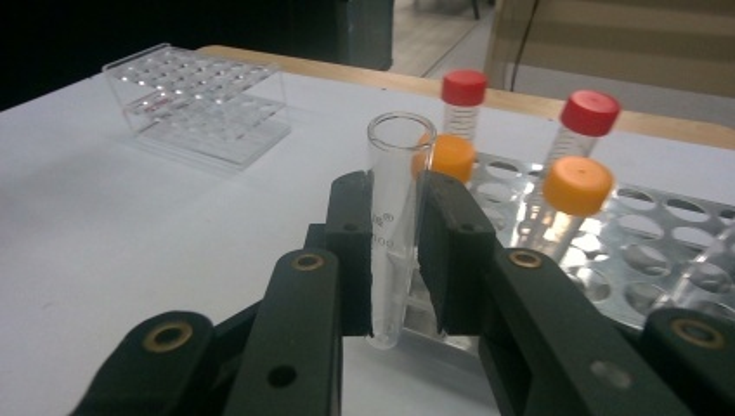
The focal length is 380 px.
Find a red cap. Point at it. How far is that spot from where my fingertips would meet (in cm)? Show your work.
Where the fingertips would meet: at (396, 229), depth ≈ 11.2 cm
Red cap: at (590, 111), depth ≈ 15.0 cm
Forward = object depth - fingertip depth = 15.0 - 11.2 = 3.8 cm
Right of the fingertips ≈ 8.1 cm
Down from the fingertips ≈ -4.5 cm
Total distance = sqrt(forward^2 + right^2 + down^2) = sqrt(3.8^2 + 8.1^2 + (-4.5)^2) = 10.0 cm
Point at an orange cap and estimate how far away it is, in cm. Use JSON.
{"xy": [578, 186], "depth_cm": 12.3}
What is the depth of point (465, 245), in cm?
7.8
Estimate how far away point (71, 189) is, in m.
0.336
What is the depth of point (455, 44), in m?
2.666
